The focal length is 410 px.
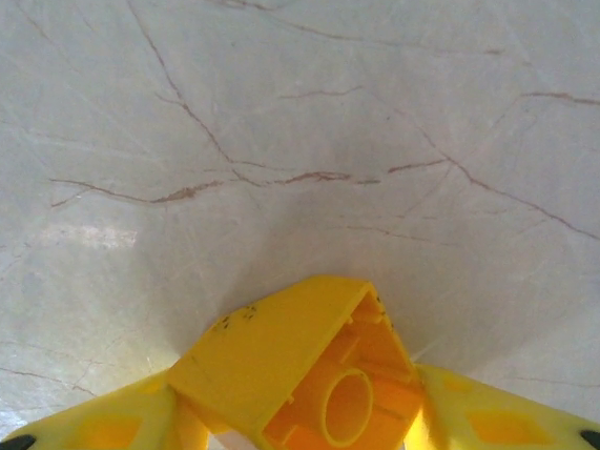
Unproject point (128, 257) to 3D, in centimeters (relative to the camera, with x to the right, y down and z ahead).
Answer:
(-3.3, 0.6, 7.9)

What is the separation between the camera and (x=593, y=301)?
83 millimetres

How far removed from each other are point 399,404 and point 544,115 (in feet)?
0.194

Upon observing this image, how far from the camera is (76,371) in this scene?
0.302 feet

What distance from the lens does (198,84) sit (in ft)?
0.214

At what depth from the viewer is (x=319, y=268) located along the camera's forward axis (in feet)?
0.262

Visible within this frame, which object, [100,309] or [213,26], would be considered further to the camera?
[100,309]

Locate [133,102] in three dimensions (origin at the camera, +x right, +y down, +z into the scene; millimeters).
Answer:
(-27, -20, 66)

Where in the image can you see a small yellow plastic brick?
(282,370)

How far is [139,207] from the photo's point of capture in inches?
2.93

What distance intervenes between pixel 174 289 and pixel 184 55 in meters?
0.044

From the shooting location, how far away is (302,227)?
2.99 inches

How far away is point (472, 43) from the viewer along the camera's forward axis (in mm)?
63

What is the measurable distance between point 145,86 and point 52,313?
5.3 cm

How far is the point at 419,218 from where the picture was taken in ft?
0.247

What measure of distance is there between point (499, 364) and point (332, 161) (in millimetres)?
60

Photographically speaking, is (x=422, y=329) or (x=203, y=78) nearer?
(x=203, y=78)
